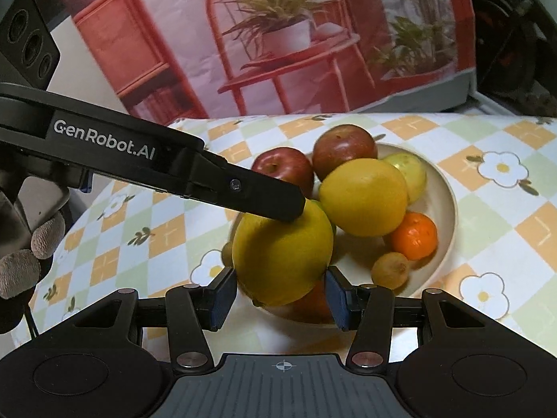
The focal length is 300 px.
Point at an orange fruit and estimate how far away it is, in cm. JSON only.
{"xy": [414, 239], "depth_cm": 19.4}
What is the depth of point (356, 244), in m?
0.239
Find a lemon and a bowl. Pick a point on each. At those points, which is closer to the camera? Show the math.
Lemon: pixel (364, 194), depth ≈ 18.7 cm
Bowl: pixel (354, 255), depth ≈ 23.3 cm
Comparison: 18.7 < 23.3
Closer: lemon
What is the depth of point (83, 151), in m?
0.072
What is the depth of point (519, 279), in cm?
16.0
